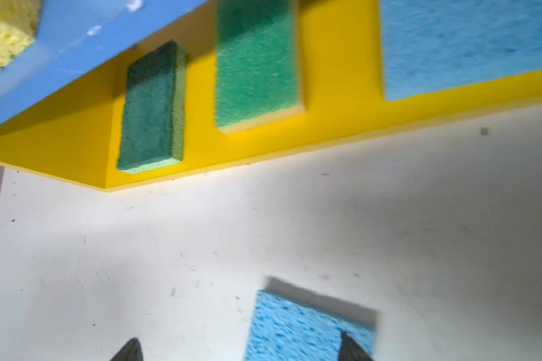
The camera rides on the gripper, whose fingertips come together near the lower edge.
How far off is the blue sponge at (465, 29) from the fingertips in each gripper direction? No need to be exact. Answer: 0.12 m to the right / 0.10 m up / 0.10 m forward
